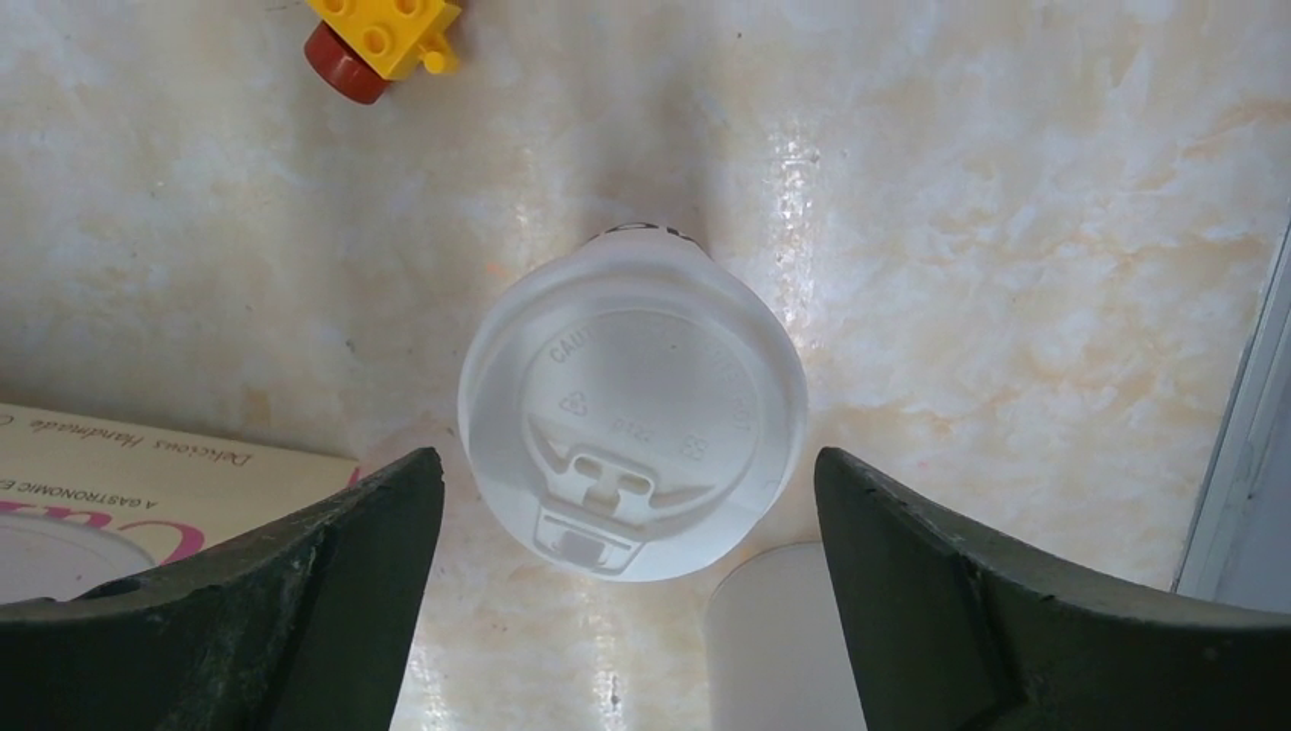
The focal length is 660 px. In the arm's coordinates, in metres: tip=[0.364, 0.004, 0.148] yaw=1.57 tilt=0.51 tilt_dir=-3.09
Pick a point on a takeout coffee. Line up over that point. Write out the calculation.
Takeout coffee: at (631, 442)
Where the gripper would land: (630, 436)
Error right in the image ≈ 0.000 m
Error up in the image ≈ -0.002 m
Image right, in the arm's axes = (cos(yaw), sin(yaw)) = (cos(1.57), sin(1.57)) = (0.001, 1.000)
Image up, in the arm's axes = (-sin(yaw), cos(yaw)) = (-1.000, 0.001)
Move = error right × image right + error up × image up = 0.000 × (0.001, 1.000) + (-0.002) × (-1.000, 0.001) = (0.002, 0.000) m
Goal = tip + move = (0.364, 0.004) + (0.002, 0.000) = (0.366, 0.004) m
Length of the move = √(0.002² + 0.000²) = 0.002 m
Lined up before moving (within 0.02 m)? 0.002 < 0.02, so yes
